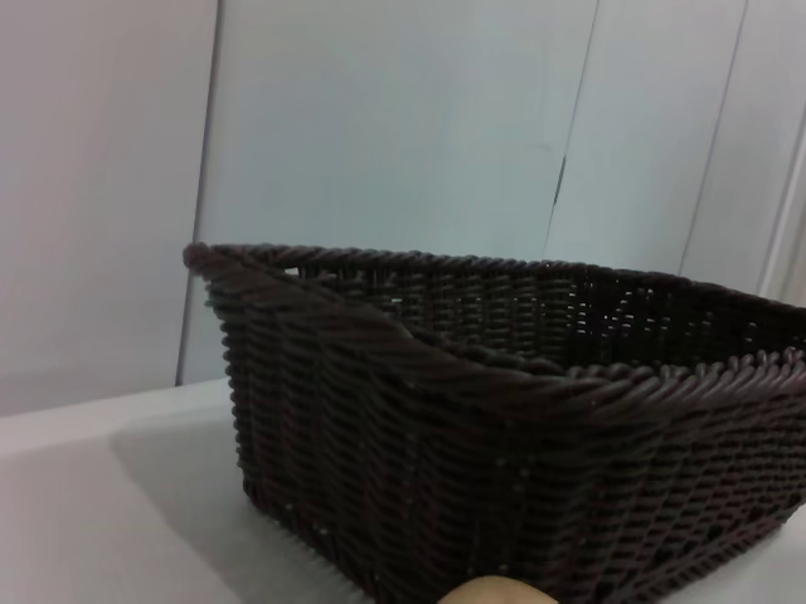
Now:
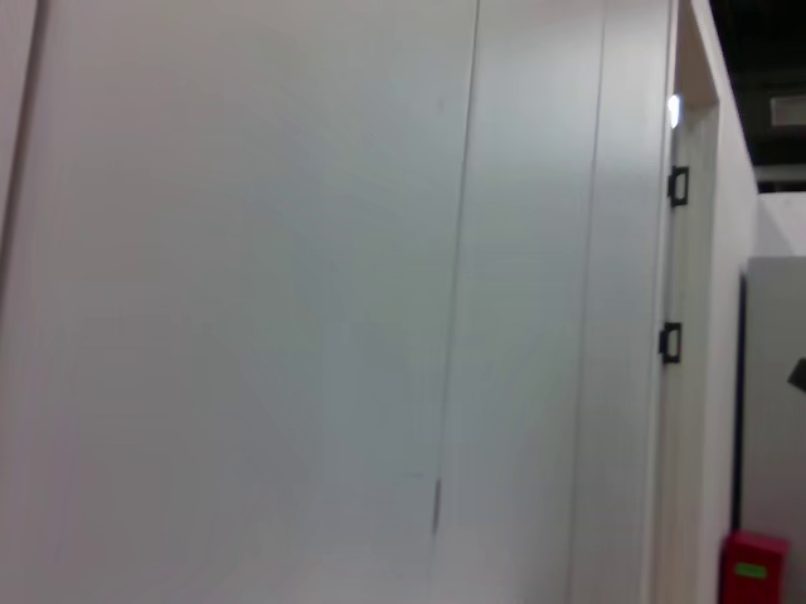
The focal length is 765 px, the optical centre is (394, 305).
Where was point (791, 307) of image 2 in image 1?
out of view
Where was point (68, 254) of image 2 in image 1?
out of view
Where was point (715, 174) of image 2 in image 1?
out of view
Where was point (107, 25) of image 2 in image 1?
out of view
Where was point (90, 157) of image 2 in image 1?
out of view
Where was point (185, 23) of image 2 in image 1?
out of view
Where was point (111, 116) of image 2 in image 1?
out of view
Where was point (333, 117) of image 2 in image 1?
out of view
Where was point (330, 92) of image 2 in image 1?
out of view
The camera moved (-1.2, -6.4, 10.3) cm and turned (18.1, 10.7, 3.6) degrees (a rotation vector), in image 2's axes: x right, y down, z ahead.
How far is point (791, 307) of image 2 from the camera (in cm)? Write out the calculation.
In image 1: out of view, so can't triangulate
Depth ≈ 161.4 cm
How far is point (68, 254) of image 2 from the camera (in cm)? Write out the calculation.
In image 1: out of view, so can't triangulate
Depth ≈ 30.5 cm
